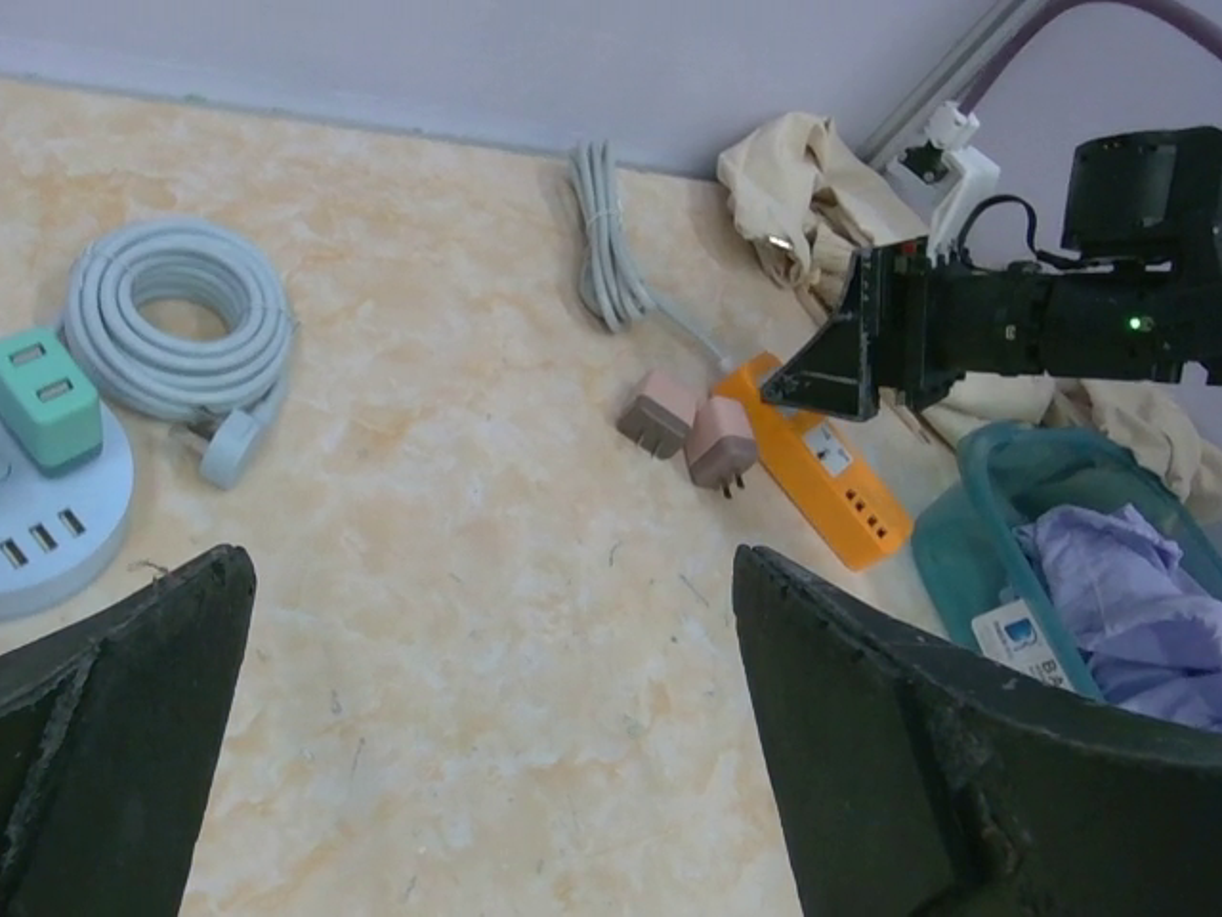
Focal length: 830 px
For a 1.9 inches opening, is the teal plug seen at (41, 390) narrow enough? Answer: Yes
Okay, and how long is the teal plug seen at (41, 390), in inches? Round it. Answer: 2
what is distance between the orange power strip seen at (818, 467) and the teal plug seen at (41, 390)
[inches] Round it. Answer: 18
